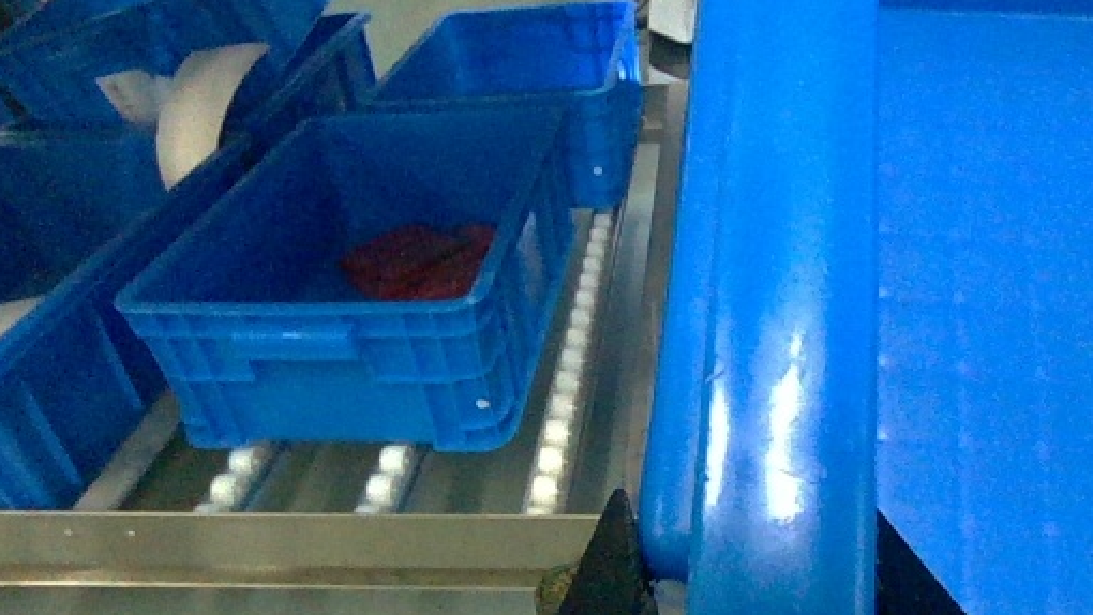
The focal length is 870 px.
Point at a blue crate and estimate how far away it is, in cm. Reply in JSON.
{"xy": [268, 346], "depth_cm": 72.6}
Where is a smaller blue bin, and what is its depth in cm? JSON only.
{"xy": [121, 33], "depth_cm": 107.7}
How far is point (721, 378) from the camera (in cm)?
7.8
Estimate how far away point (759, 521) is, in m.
0.07
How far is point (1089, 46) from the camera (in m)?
0.27
